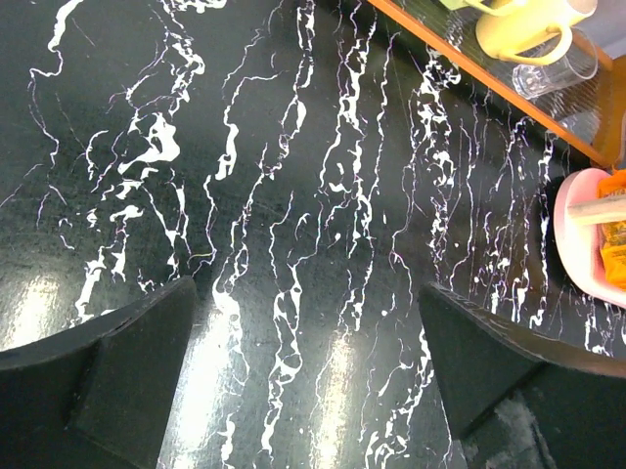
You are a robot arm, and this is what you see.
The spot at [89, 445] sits 7.5 cm from the camera.
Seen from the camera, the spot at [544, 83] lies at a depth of 47.2 cm.
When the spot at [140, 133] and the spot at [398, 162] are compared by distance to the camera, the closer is the spot at [140, 133].
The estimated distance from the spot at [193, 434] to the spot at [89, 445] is 24.5 cm.
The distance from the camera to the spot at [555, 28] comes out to 39.9 cm.
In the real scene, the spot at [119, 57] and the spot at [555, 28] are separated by 42.8 cm, point to point.
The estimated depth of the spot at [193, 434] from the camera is 28.9 cm.
